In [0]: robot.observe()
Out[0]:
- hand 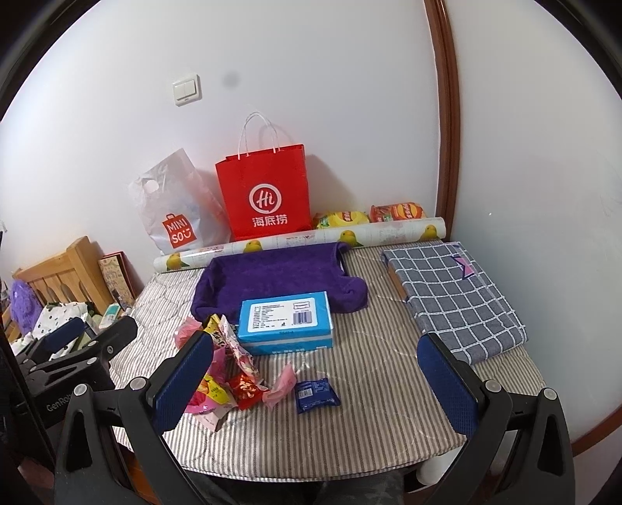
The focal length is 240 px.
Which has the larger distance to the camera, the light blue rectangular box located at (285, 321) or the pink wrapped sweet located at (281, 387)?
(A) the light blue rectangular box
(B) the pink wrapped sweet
(A) the light blue rectangular box
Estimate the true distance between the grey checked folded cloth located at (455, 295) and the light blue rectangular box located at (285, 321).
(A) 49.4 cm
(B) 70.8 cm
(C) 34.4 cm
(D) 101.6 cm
(C) 34.4 cm
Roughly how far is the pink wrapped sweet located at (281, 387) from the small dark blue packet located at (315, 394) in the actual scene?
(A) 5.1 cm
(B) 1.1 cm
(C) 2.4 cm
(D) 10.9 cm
(A) 5.1 cm
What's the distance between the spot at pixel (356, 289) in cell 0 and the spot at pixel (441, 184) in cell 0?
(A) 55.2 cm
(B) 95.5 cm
(A) 55.2 cm
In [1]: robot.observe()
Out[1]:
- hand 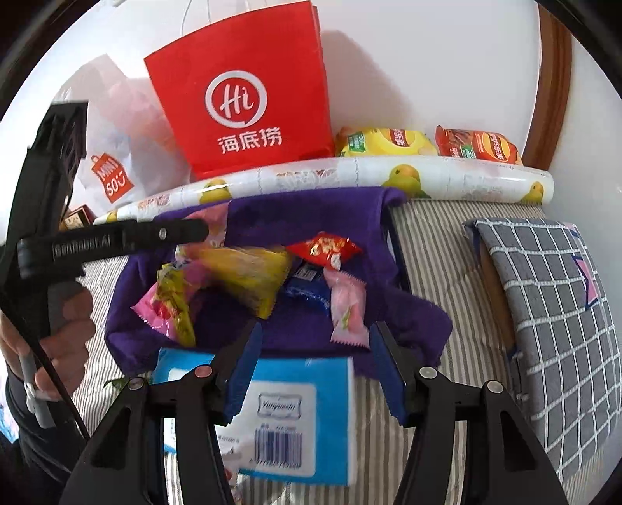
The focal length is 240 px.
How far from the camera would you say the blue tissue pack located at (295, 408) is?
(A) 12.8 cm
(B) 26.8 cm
(A) 12.8 cm
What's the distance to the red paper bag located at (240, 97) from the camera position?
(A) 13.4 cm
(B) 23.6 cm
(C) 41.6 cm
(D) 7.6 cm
(B) 23.6 cm
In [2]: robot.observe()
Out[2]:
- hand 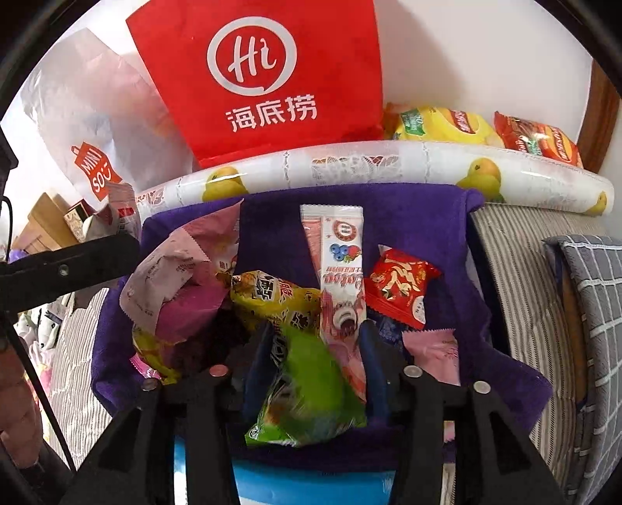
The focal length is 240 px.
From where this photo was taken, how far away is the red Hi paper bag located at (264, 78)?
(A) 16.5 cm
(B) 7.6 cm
(A) 16.5 cm
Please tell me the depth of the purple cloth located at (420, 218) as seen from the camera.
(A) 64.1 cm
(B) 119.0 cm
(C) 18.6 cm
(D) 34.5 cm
(C) 18.6 cm
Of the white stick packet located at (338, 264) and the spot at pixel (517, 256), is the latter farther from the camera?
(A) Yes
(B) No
(A) Yes
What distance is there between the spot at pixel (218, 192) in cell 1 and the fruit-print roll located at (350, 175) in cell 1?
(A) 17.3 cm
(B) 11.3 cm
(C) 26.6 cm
(A) 17.3 cm
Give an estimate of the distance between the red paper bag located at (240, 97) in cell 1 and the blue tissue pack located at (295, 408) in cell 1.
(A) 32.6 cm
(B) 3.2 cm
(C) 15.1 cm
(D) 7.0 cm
(A) 32.6 cm
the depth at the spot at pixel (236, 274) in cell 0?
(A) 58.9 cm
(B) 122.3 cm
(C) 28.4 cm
(A) 58.9 cm
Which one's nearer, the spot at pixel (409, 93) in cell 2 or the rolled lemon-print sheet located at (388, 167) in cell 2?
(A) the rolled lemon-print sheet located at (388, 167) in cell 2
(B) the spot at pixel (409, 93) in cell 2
(A) the rolled lemon-print sheet located at (388, 167) in cell 2
